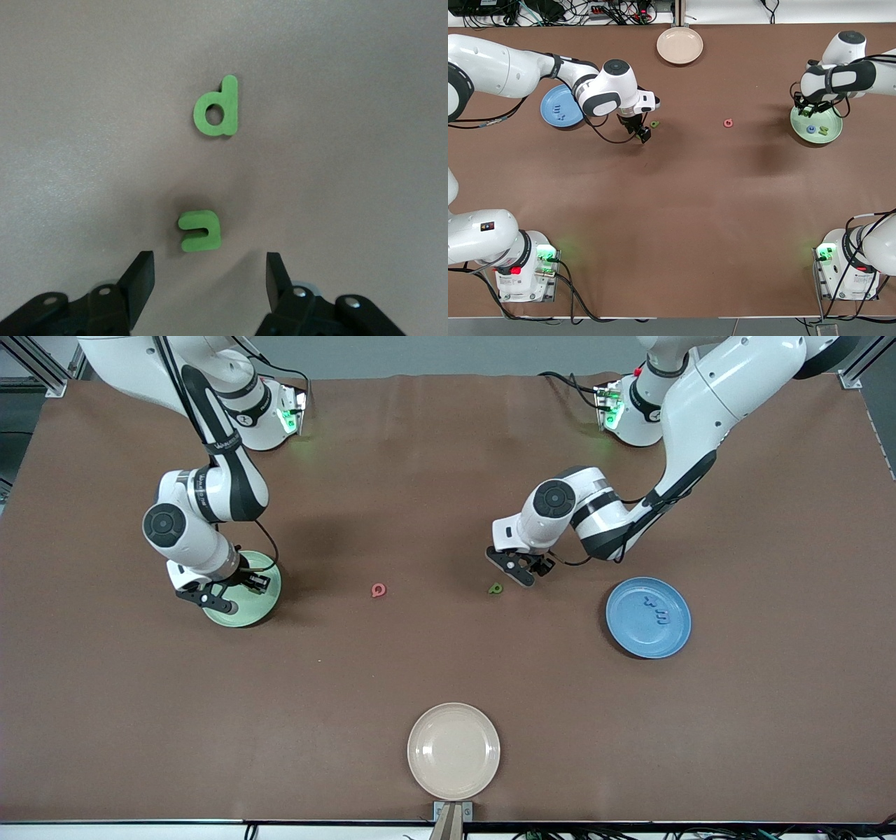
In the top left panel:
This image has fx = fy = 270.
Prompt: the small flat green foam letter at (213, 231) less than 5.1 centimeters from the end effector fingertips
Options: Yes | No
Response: Yes

